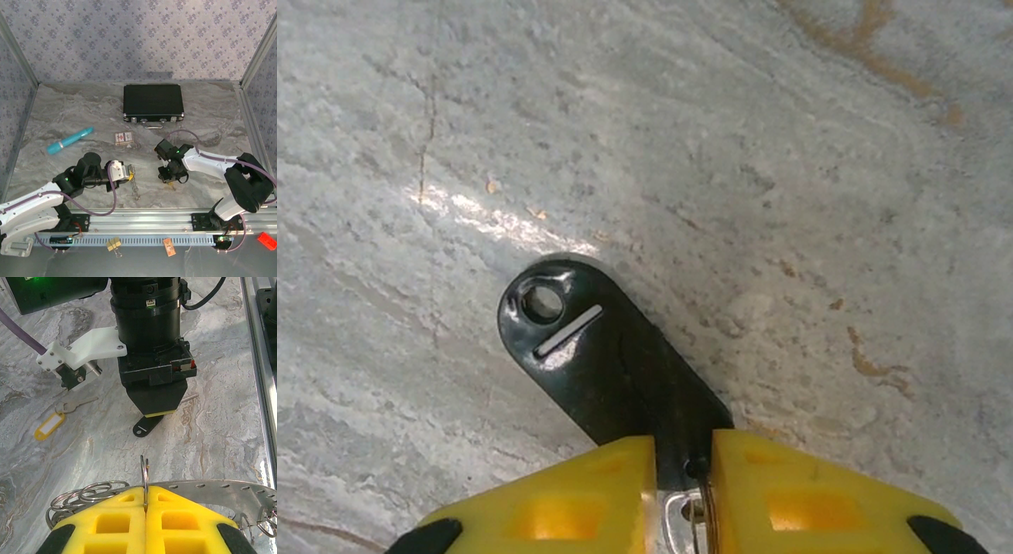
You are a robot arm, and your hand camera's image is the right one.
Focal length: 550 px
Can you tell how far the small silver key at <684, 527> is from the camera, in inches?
4.1
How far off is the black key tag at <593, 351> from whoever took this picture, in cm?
9.0
